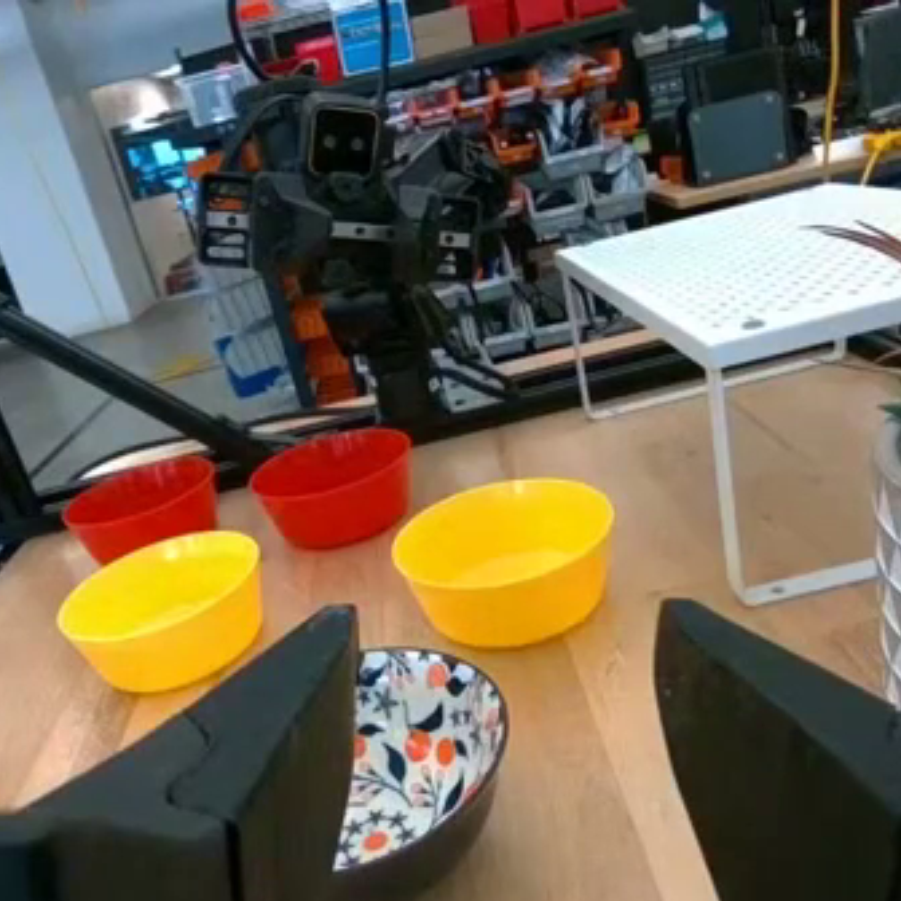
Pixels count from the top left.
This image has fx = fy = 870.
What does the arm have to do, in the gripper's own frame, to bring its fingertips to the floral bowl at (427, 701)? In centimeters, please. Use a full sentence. Move 1 cm to the left, 14 cm down and 20 cm forward.
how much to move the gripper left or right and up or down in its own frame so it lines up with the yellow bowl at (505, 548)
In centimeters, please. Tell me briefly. It's 4 cm to the right and 16 cm down.
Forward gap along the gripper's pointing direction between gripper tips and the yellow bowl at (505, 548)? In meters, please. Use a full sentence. Moving straight along its axis, the tool tip reaches the level of the yellow bowl at (505, 548) after 0.38 m.
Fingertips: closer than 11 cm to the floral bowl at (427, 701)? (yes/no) No.
